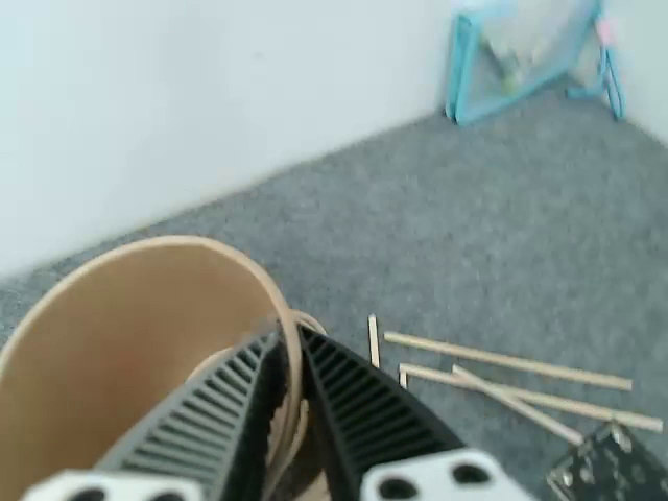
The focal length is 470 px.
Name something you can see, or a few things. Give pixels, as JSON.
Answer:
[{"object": "blue mesh pouch", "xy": [522, 53]}, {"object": "tan paper cup", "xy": [126, 346]}]

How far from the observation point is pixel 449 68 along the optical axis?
0.46m

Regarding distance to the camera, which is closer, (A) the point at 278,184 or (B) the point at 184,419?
(B) the point at 184,419

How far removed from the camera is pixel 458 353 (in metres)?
0.33

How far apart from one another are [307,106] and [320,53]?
44 millimetres

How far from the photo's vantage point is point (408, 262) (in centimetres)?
34.5

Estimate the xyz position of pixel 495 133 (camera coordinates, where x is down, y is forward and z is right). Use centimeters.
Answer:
(-9.9, 41.0, 14.6)

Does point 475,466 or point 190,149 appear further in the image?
point 190,149

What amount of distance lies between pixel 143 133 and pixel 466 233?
0.26m

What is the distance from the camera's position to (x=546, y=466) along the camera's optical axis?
30.6 centimetres

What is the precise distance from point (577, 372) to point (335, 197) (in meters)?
0.21

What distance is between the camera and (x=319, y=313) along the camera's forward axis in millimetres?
322

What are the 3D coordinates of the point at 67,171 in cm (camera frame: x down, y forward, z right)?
(-5.8, 35.7, -19.3)

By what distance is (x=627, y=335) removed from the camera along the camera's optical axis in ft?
1.15

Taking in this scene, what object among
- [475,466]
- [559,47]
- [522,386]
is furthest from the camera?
[559,47]

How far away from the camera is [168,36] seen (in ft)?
1.09

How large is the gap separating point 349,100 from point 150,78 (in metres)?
0.17

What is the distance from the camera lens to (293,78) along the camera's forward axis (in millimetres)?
400
